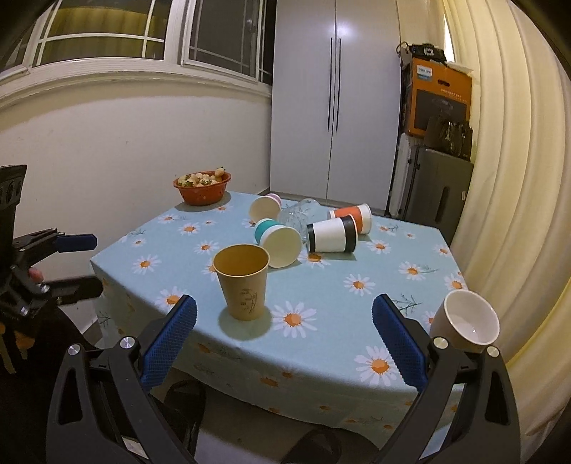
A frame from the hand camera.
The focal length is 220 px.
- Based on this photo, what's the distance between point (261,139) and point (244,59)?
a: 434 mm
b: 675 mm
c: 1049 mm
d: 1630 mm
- b
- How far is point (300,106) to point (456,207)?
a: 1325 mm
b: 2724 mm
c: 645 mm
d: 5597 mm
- a
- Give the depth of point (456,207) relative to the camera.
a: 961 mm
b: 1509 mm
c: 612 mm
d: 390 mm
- a
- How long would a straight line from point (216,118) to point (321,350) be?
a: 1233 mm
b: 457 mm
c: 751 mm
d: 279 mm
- a
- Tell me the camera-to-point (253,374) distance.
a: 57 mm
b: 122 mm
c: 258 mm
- c
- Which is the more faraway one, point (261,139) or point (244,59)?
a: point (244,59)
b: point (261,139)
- b
